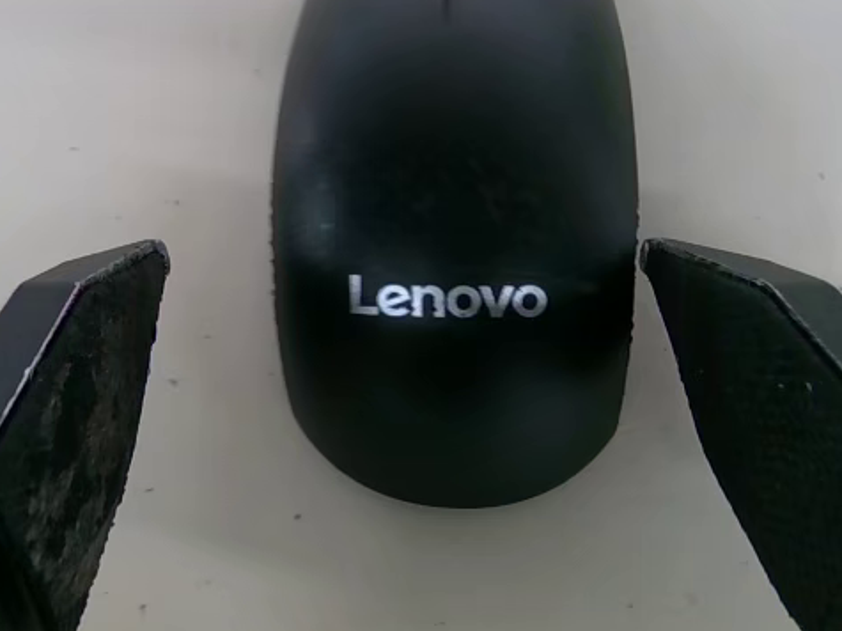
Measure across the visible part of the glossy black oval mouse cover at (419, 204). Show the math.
Physical span ≈ 5.3 cm
Opposite edges: (273, 204), (635, 204)
Apparent span = 635 - 273 = 362 px
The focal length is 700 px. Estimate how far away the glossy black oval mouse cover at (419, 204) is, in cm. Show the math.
Distance = focal length * physical span / apparent span = 700 * 5.3 / 362 = 10.2 cm
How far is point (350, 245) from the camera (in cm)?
9.8
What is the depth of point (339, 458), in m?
0.100
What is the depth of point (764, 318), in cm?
7.2
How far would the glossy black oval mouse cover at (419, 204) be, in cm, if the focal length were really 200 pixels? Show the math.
Distance = focal length * physical span / apparent span = 200 * 5.3 / 362 = 2.9 cm
